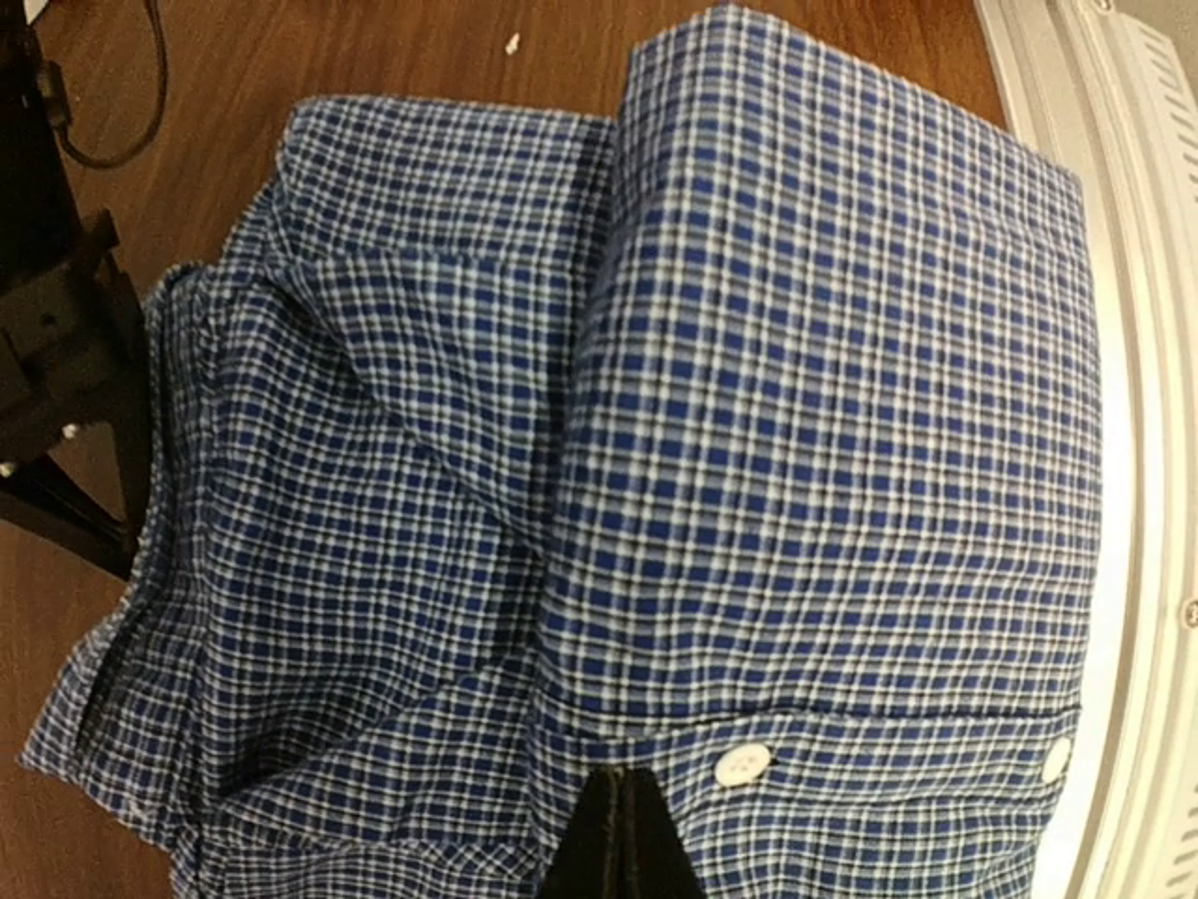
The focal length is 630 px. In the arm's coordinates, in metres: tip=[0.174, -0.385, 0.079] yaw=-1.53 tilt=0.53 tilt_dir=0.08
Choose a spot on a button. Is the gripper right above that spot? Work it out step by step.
Button: at (744, 765)
Going straight down, the gripper lands at: (621, 794)
Error right in the image ≈ 0.026 m
Error up in the image ≈ -0.007 m (measured in the arm's xy plane; from this camera angle, the point appears above the landing spot)
Image right, in the arm's axes = (cos(yaw), sin(yaw)) = (cos(-1.53), sin(-1.53)) = (0.041, -0.999)
Image up, in the arm's axes = (-sin(yaw), cos(yaw)) = (0.999, 0.041)
Move = error right * image right + error up * image up = 0.026 * (0.041, -0.999) + (-0.007) * (0.999, 0.041) = (-0.006, -0.026) m
New position = tip + move = (0.174, -0.385) + (-0.006, -0.026) = (0.168, -0.411) m
Distance to move = sqrt((-0.006)^2 + (-0.026)^2) = 0.027 m
Lined up (within 0.02 m)? 0.027 >= 0.02, so no
